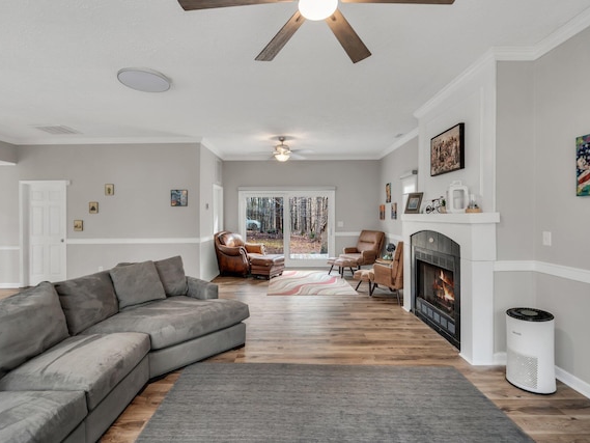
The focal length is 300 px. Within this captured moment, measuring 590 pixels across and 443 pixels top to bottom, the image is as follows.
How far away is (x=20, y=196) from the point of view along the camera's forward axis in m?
5.40

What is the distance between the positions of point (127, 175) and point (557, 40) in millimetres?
6045

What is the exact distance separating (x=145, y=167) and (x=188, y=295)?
314cm

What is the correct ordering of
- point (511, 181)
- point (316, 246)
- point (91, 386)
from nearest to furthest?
point (91, 386), point (511, 181), point (316, 246)

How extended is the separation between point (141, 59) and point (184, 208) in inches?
123

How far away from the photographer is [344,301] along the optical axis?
4740 mm

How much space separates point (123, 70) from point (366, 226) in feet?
19.9

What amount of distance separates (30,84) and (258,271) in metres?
4.57

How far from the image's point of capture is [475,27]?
2.37 meters

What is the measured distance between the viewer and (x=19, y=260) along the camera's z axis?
17.8 feet

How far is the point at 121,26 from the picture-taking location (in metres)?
2.21

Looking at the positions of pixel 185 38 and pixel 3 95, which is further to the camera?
pixel 3 95

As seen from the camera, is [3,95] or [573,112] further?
[3,95]

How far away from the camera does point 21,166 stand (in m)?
5.40

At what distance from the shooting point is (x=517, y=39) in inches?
101

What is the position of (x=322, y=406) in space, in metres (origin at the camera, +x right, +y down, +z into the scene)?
(0.19, 1.31, 2.12)

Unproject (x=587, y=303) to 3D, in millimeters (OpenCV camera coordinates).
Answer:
(2181, 613, 2316)

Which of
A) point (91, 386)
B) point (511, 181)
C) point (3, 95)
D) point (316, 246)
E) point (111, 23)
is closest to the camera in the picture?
point (91, 386)

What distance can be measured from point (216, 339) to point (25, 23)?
117 inches

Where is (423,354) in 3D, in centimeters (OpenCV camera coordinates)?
(126, 131, 298)

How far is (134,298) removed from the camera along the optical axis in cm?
296

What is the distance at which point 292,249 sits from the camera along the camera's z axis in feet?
25.1

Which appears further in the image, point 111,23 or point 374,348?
point 374,348
